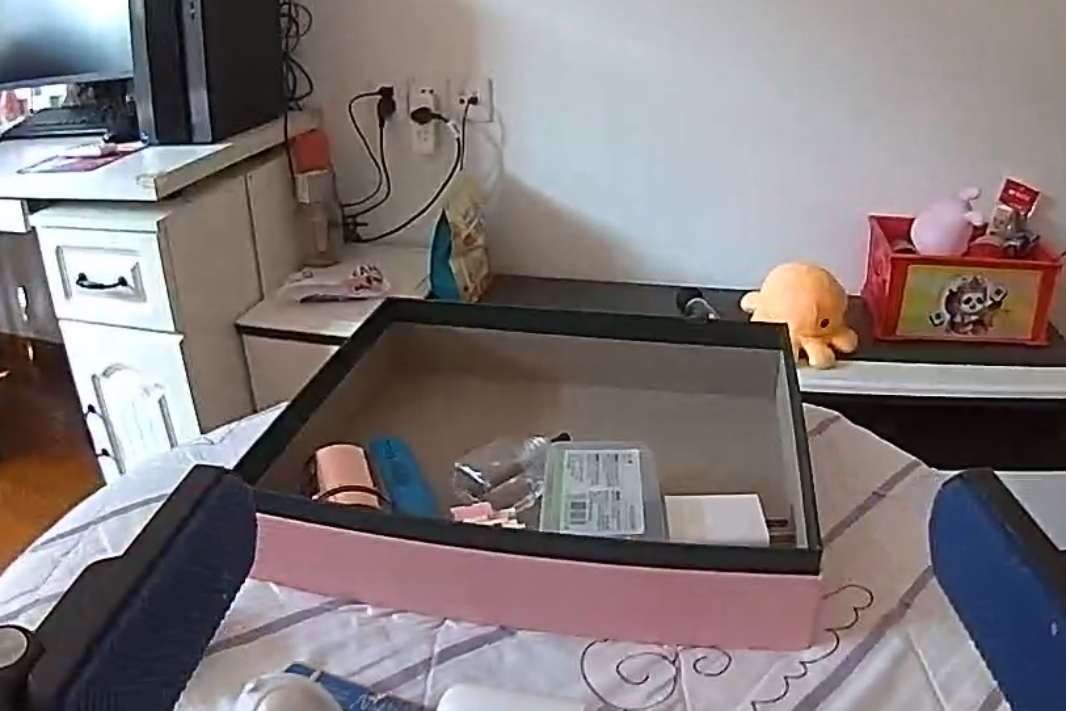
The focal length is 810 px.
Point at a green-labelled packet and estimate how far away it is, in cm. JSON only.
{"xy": [603, 493], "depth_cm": 39.1}
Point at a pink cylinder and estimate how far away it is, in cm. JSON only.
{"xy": [348, 474], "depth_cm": 38.7}
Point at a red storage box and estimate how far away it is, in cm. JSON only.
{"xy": [964, 294], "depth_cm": 128.8}
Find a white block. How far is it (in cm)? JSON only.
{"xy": [717, 517], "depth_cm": 38.2}
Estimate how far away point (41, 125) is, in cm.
151.2
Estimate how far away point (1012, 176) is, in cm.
142.3
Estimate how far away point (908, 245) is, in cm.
140.9
